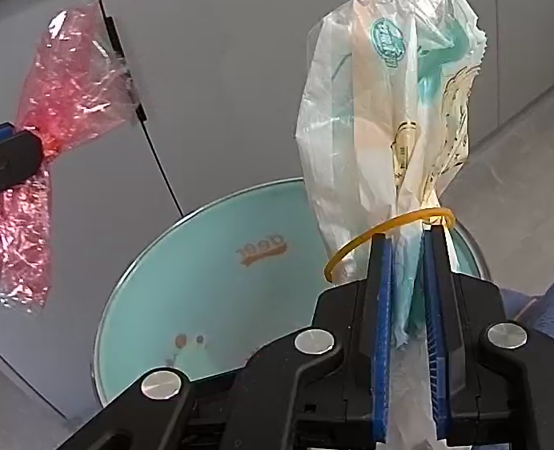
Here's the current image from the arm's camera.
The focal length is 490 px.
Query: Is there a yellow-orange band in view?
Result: Yes, a yellow-orange band is looped around the pale plastic.
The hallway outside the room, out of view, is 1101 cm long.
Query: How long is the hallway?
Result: The hallway is 1101 cm long.
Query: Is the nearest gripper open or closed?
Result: Closed on the pale plastic.
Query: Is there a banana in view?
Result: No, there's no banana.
Query: Tell me how far into the scene the wrapper seen at (73, 82) sits, measured from the camera. Give it in cm.
Result: Maybe 18.9 cm.
